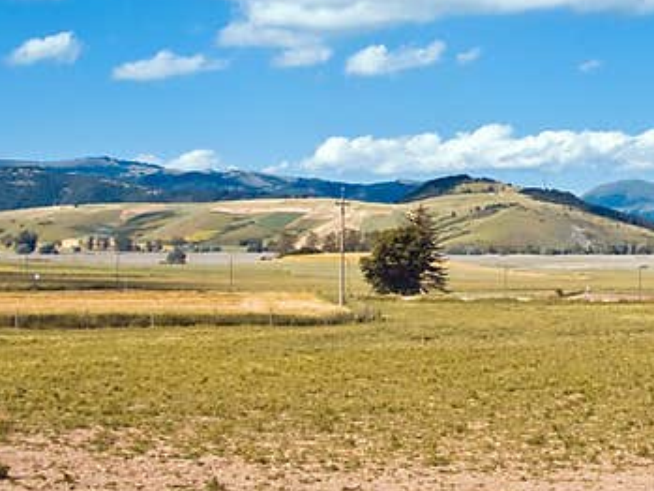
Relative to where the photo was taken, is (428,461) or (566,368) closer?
(428,461)

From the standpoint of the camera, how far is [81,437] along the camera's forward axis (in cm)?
2282

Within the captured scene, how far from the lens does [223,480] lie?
58.4 ft

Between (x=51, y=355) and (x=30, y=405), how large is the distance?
59.4 feet

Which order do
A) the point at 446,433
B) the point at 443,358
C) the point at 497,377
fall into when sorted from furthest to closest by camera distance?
the point at 443,358 → the point at 497,377 → the point at 446,433

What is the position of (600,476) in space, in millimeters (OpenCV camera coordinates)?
(4297, 3633, 17530)

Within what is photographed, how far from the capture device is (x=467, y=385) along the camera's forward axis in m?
32.2

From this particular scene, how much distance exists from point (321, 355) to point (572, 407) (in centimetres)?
1944

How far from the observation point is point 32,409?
1083 inches

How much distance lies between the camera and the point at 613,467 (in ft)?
60.2

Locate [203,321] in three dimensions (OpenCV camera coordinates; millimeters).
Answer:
(-7358, 4559, 69954)

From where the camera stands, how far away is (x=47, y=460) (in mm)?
19980

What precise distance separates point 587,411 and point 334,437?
6736mm

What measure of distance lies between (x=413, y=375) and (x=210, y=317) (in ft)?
121

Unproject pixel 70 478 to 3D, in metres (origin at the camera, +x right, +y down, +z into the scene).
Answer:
(-3.85, 3.53, 17.87)

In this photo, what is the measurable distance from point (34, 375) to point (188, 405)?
1004 cm

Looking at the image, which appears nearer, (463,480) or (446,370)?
(463,480)

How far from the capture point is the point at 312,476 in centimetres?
1794

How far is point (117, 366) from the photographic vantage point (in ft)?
131

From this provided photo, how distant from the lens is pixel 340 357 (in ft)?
144

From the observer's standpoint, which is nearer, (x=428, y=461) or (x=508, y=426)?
(x=428, y=461)

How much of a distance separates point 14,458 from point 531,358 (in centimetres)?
2490

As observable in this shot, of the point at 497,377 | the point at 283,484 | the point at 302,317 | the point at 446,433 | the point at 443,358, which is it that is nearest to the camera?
the point at 283,484
